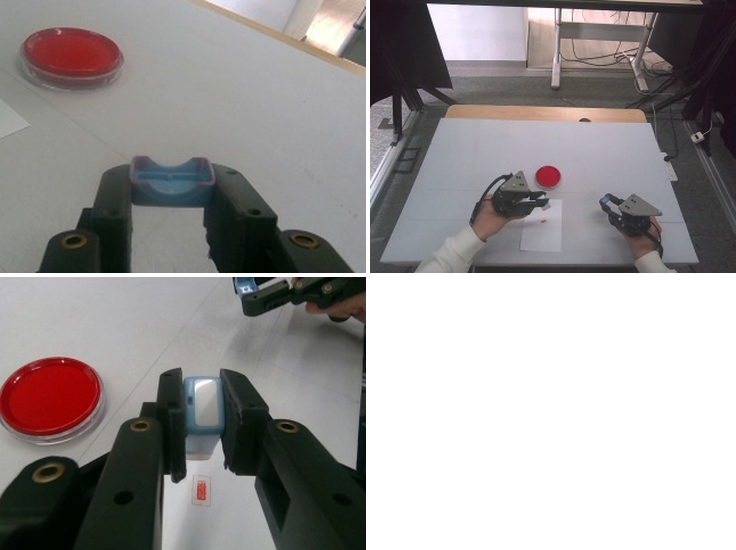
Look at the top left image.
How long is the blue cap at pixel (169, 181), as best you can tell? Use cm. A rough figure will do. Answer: about 2 cm
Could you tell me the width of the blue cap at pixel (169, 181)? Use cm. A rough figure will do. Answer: about 1 cm
